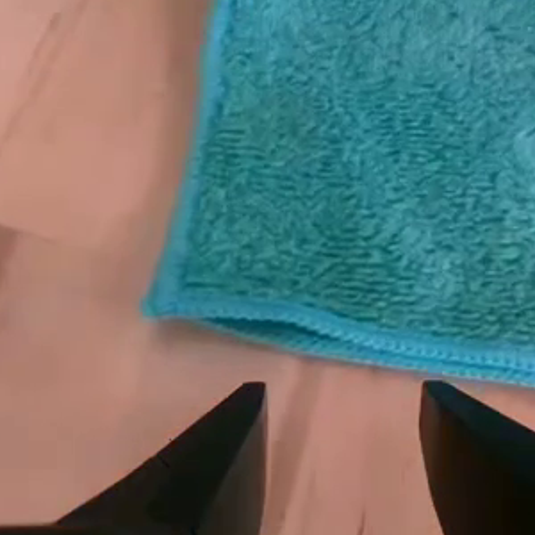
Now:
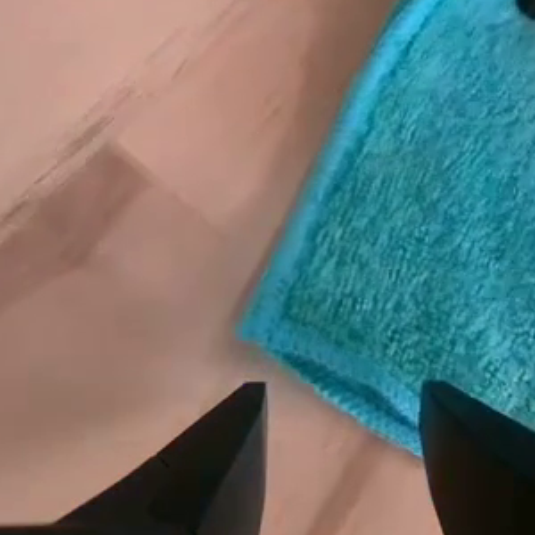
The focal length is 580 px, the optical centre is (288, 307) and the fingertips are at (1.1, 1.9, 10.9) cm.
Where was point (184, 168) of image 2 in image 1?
[46, 210]
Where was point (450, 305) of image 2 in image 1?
[354, 222]
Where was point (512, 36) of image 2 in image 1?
out of view
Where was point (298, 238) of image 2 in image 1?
[186, 211]
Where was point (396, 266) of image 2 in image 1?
[289, 205]
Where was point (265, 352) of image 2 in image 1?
[175, 322]
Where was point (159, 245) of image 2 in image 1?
[47, 285]
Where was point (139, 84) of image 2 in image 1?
out of view
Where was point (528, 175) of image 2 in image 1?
[404, 70]
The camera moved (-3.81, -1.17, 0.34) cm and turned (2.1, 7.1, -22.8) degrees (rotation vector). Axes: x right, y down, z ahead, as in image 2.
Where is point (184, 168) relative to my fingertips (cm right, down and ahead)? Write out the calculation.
In image 1: (46, 210)
Lens distortion: small
Without the rotation = (46, 210) rotated by (-2.1, -7.1, 22.8) degrees = (18, 122)
Disparity in x = 18 - 184 = -166 px
Pixels from centre = 18 - 288 = -270 px
Depth = (focal length × move right - pixels from centre × move ahead) / disparity = (580 × (-3.81) - (-270) × 0.34) / (-166) = (-2209.8 - (-91.8)) / (-166) = -2118 / (-166) = 12.8 cm
Right of the camera = (x - centre x) × depth / focal length = (184 - 288) × 12.8 / 580 = -2.3 cm
Down from the camera = (y - centre y) × depth / focal length = (168 - 307) × 12.8 / 580 = -3.1 cm
Offset = (right, down, depth) - fingertips = (-2.3, -3.1, 12.8) - (1.1, 1.9, 10.9) = (-3.4, -5.0, 1.9) cm
Would closing now pinch that exact spot? no
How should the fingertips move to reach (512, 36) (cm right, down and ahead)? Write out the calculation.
In image 1: out of view, so can't triangulate
Estimated depth ≈ 17.4 cm
Right of the camera = (x - centre x) × depth / focal length = (512 - 288) × 17.4 / 580 = 6.7 cm
Down from the camera = (y - centre y) × depth / focal length = (36 - 307) × 17.4 / 580 = -8.1 cm
Offset = (right, down, depth) - fingertips = (6.7, -8.1, 17.4) - (1.1, 1.9, 10.9) = (5.6, -10.0, 6.5) cm
Would closing now pinch that exact spot? no
